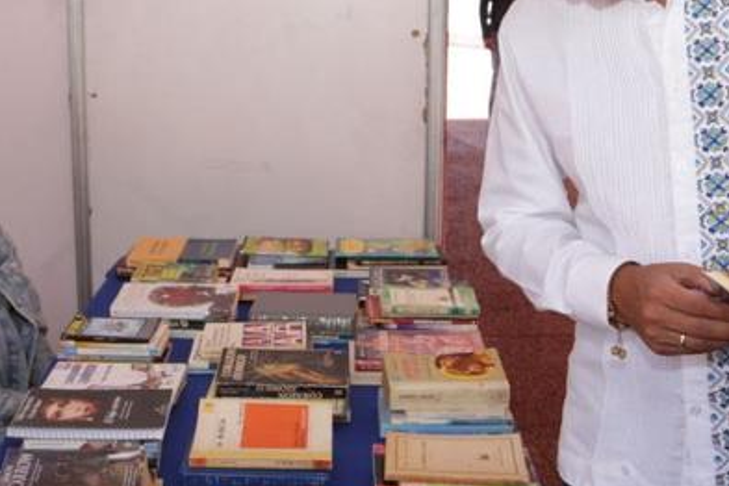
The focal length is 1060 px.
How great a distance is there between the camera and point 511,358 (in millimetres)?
4322

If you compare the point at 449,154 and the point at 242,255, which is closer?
the point at 242,255

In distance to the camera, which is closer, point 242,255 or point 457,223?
point 242,255

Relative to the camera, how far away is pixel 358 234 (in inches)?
134

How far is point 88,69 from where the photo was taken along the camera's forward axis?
10.7 feet

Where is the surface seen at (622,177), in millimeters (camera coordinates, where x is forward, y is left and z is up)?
(1420, -331, 87)

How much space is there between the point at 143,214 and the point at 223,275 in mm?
956

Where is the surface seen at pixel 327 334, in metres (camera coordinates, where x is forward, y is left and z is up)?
(2.10, 0.08, -0.18)

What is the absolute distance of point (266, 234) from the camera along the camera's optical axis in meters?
3.39

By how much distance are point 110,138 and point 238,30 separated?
1.76ft

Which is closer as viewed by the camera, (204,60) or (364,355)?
(364,355)

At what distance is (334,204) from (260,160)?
275 mm

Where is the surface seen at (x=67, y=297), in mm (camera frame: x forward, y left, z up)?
(3421, 982, -183)

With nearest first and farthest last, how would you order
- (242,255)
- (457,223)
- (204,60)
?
(242,255), (204,60), (457,223)

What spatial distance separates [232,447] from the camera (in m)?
1.55

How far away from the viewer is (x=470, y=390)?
1.73 meters

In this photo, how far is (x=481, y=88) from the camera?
11880 mm

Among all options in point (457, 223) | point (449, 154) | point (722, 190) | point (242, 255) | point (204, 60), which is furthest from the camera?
point (449, 154)

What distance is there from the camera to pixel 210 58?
326cm

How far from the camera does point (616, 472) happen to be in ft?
4.88

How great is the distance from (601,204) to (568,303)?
0.48ft

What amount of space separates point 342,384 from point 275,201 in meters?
1.63

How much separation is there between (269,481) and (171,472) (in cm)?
16
